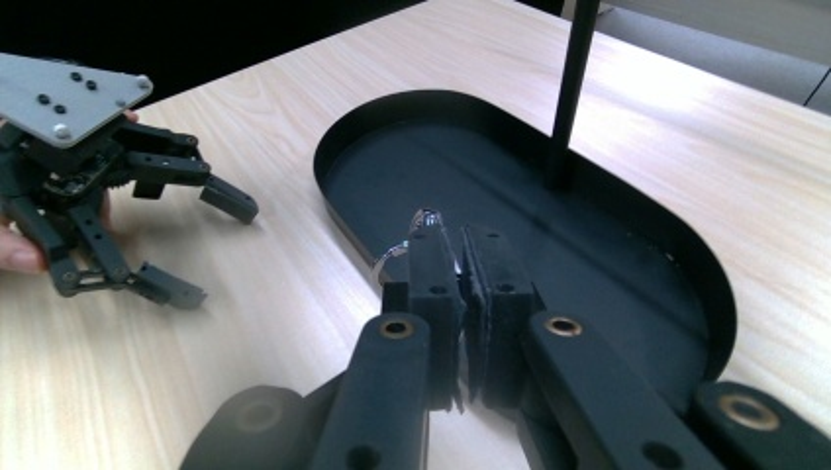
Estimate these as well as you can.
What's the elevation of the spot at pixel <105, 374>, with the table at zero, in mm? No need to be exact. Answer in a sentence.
Relative to the table, the height of the spot at pixel <105, 374> is 0 millimeters.
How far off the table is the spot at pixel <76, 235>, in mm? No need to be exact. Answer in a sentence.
Measured up from the table, the spot at pixel <76, 235> is at 61 millimeters.
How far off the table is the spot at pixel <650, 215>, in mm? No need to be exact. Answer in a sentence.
Measured up from the table, the spot at pixel <650, 215> is at 23 millimeters.
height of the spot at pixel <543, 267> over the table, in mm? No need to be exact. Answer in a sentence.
Measured up from the table, the spot at pixel <543, 267> is at 0 millimeters.
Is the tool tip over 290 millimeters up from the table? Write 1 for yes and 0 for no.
0
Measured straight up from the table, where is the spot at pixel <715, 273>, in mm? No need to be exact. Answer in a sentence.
Measured up from the table, the spot at pixel <715, 273> is at 27 millimeters.
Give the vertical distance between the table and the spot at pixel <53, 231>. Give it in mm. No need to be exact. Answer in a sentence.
Measured up from the table, the spot at pixel <53, 231> is at 71 millimeters.
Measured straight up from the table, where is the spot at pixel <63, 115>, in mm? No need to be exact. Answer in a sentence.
Relative to the table, the height of the spot at pixel <63, 115> is 118 millimeters.
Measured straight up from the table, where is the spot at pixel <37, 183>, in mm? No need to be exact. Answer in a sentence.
The spot at pixel <37, 183> is 87 millimeters above the table.
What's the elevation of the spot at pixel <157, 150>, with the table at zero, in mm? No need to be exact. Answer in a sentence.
Measured up from the table, the spot at pixel <157, 150> is at 61 millimeters.
